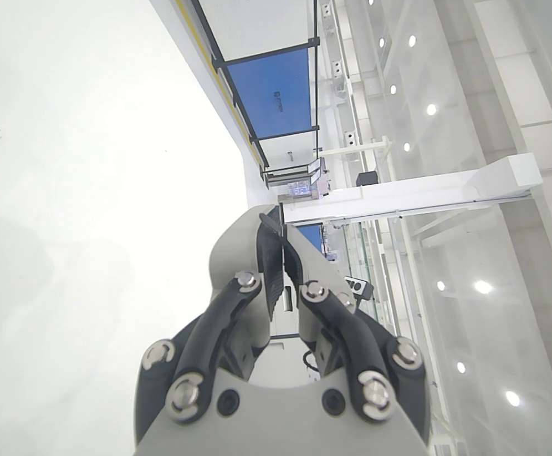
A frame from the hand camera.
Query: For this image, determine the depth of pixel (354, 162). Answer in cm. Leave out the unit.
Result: 615.9
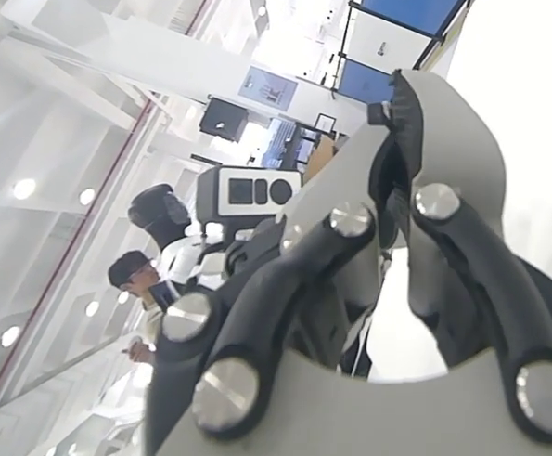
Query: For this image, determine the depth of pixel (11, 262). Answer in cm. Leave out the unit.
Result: 836.3
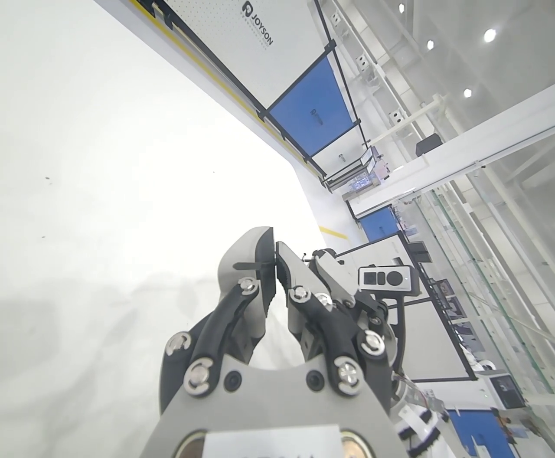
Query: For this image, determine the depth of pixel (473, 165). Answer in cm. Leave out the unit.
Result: 317.7
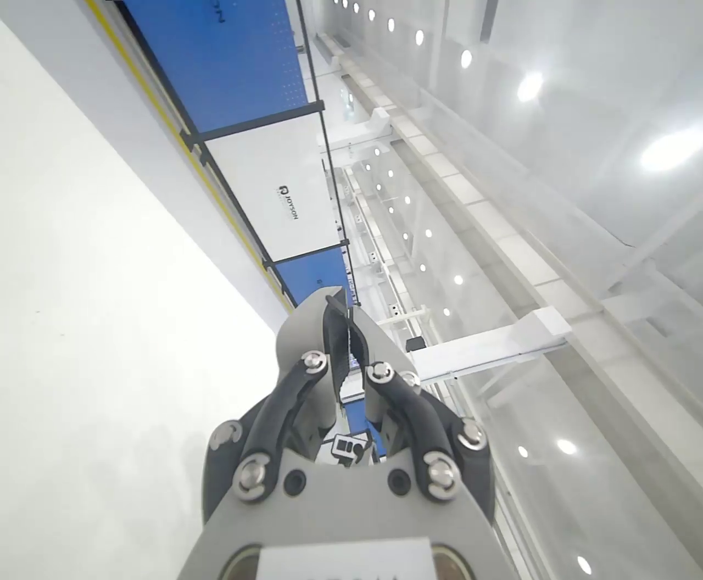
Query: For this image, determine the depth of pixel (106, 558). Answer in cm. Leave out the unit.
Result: 22.1
